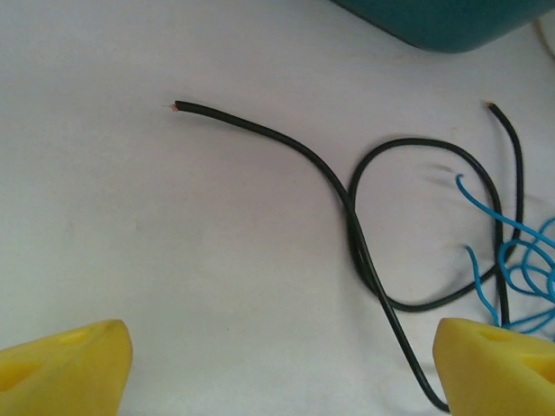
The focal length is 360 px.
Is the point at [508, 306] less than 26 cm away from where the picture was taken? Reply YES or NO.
YES
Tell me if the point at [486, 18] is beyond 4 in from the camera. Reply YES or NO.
YES
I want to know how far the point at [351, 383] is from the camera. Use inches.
5.3 in.
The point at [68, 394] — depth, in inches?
Approximately 2.7 in.
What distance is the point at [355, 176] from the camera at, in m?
About 0.143 m from the camera.
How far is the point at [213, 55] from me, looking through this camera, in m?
0.131 m from the camera.
